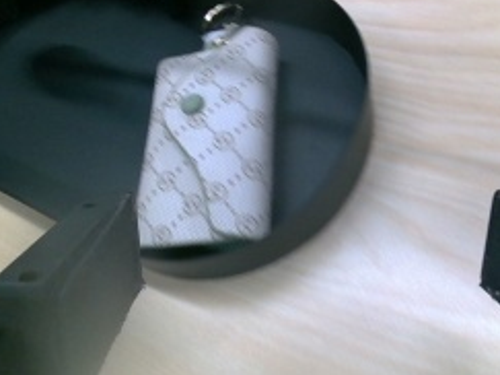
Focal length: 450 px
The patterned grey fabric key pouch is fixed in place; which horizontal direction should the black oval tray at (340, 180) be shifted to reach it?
Left.
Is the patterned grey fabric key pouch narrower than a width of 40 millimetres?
No.
